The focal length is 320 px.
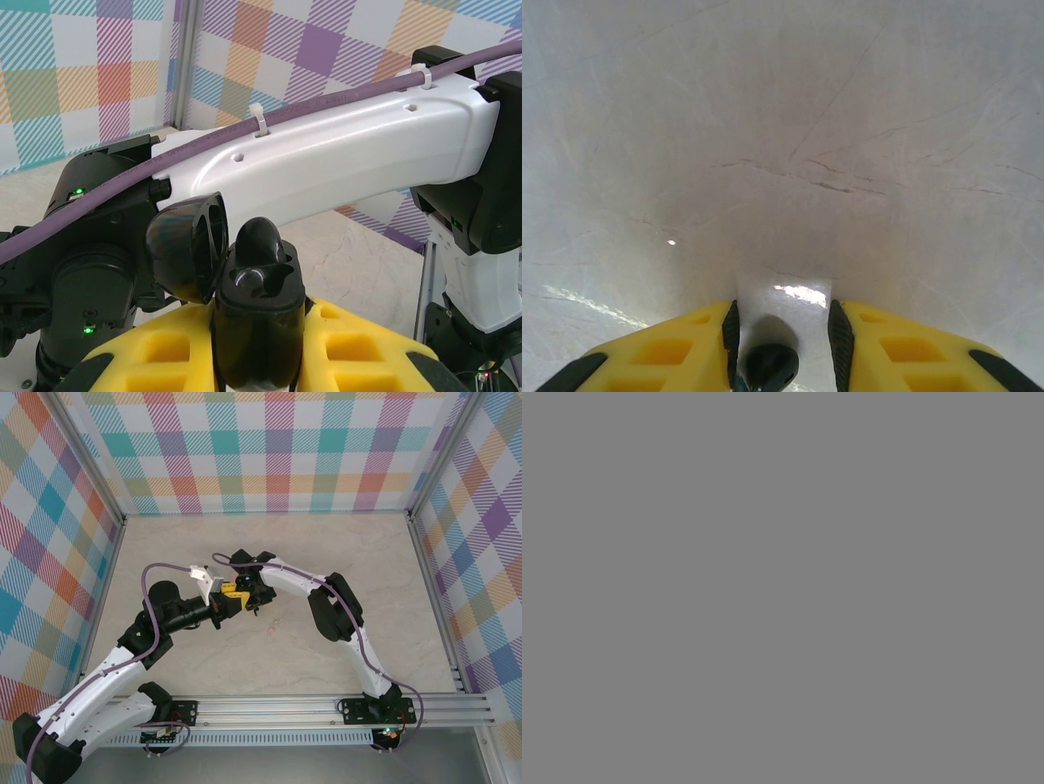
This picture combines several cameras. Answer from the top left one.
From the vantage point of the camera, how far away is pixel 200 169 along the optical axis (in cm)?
15.1

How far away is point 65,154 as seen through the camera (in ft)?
2.218

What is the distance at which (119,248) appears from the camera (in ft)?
0.478

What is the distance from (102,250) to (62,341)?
0.271 feet

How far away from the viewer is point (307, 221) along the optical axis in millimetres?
679

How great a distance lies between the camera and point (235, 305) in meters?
0.063

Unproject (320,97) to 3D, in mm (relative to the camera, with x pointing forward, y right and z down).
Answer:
(178, 36, -55)

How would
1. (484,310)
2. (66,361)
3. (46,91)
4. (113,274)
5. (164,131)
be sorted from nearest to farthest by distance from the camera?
(113,274) → (66,361) → (484,310) → (46,91) → (164,131)

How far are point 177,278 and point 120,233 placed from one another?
0.268 feet

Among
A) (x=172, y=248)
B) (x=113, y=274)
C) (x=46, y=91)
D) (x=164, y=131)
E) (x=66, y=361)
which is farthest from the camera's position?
(x=164, y=131)

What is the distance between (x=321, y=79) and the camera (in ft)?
2.365

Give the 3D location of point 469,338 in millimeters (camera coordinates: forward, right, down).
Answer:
(407, 274, 182)

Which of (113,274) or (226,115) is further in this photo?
(226,115)

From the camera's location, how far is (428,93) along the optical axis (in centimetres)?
16.9

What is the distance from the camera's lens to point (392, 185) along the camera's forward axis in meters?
0.186

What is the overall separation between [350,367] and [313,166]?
0.115 metres

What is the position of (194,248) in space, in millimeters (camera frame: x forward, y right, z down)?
(73, -14, 12)

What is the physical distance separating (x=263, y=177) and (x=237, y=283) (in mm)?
92

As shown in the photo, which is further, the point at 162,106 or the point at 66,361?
the point at 162,106

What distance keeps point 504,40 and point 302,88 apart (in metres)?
0.377

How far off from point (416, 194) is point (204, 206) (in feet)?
0.751

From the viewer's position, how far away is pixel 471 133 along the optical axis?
0.168 m

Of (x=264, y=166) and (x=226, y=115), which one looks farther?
(x=226, y=115)
